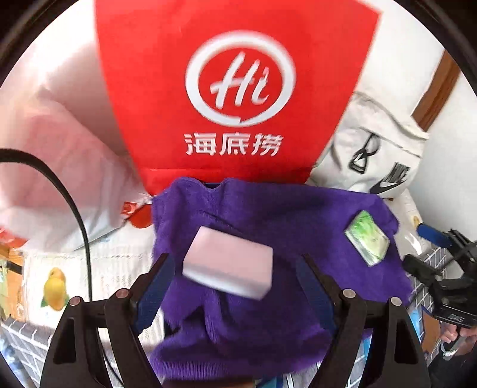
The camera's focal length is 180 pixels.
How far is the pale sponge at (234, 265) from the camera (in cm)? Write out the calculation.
Real span: about 8.3 cm
Edge pixels: (187, 251), (272, 277)
Span in pixels = sqrt((272 - 187)^2 + (277 - 251)^2) = 89 px
Distance = focal length * real span / span in pixels = 180 * 8.3 / 89 = 16.8 cm
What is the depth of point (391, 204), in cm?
30.5
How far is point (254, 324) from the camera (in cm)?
16.2
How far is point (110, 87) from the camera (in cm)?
9.9
